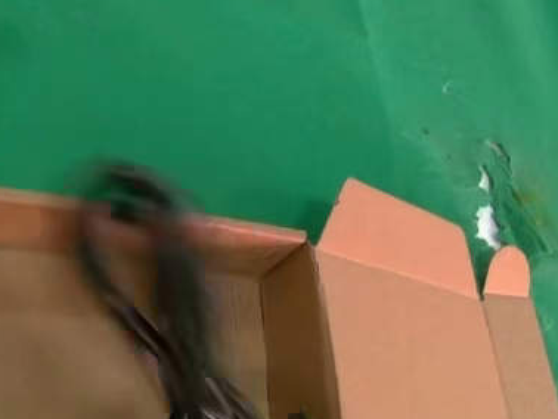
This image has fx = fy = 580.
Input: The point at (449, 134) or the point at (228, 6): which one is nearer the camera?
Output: point at (228, 6)
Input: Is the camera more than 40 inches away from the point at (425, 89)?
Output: Nope
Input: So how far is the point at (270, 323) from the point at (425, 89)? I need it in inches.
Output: 10.5
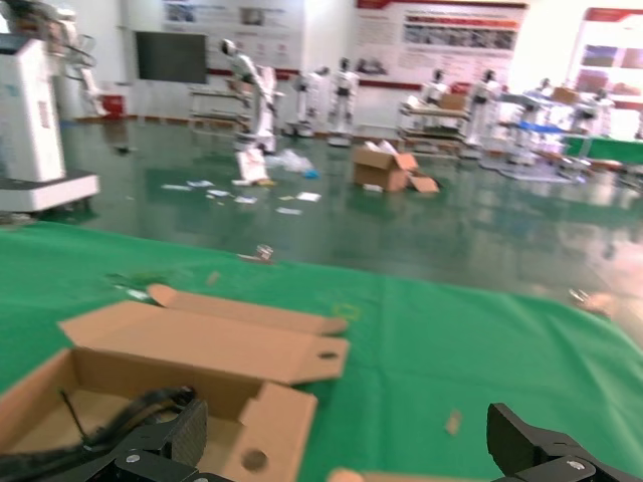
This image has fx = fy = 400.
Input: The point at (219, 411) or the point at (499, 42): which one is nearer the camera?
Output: point at (219, 411)
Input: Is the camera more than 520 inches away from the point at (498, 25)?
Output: Nope
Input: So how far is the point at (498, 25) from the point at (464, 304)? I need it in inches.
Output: 249.3
